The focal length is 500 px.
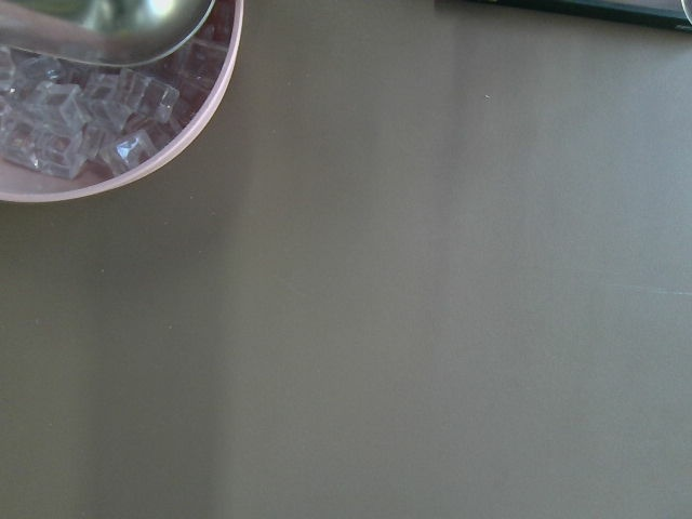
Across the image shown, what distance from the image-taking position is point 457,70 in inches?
13.63

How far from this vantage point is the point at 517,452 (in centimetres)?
35.8

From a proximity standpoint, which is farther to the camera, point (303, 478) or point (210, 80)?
point (303, 478)

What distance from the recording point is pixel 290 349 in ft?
1.13

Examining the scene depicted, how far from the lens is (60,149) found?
0.28 metres

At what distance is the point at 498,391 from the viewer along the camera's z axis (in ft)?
1.17

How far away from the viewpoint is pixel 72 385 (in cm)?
33.5

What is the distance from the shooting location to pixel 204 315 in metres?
0.34

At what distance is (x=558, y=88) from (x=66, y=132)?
1.045 ft

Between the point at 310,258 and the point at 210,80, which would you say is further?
the point at 310,258

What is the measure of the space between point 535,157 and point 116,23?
0.27 m

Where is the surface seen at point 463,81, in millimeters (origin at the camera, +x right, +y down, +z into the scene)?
(80, -122, 347)

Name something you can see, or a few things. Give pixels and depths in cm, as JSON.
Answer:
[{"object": "pink bowl", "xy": [162, 154], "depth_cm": 23.9}]

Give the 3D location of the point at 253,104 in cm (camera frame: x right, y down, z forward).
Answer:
(-6.3, -10.4, 33.7)

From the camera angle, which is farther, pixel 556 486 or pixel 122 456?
pixel 556 486

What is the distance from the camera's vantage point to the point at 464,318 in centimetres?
35.2

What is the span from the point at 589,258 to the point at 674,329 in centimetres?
8.3

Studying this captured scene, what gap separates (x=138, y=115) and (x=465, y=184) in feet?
0.70
